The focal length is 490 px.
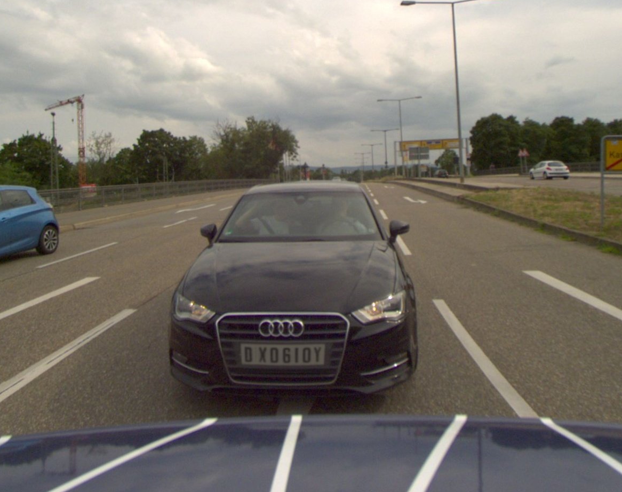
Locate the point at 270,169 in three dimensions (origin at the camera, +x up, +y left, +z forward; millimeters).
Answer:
(11477, 6156, 70680)

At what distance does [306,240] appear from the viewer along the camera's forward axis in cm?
598

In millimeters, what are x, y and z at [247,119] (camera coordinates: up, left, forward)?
(18770, 9436, 69565)

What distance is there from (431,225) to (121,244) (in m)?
8.13

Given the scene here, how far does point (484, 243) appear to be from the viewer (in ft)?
33.6

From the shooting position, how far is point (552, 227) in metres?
10.8

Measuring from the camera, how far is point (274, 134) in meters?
68.5

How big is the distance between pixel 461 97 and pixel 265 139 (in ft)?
153

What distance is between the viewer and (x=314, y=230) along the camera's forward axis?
6.06 metres

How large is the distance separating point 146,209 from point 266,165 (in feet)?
156

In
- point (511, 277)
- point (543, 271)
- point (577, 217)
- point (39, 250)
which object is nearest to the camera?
point (511, 277)

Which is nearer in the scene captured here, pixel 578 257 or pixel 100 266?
pixel 578 257

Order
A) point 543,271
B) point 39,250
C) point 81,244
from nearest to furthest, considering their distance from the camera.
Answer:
point 543,271
point 39,250
point 81,244

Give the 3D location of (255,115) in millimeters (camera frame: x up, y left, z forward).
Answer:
(19427, 8248, 69662)

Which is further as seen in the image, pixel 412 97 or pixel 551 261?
pixel 412 97

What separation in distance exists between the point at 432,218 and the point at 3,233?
437 inches

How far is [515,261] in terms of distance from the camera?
8.31 metres

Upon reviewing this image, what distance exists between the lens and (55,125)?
35848 millimetres

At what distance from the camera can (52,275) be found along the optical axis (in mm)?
8737

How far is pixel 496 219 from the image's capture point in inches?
550

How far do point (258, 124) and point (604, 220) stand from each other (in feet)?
212

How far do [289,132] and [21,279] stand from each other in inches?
2488

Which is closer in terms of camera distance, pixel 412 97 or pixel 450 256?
pixel 450 256
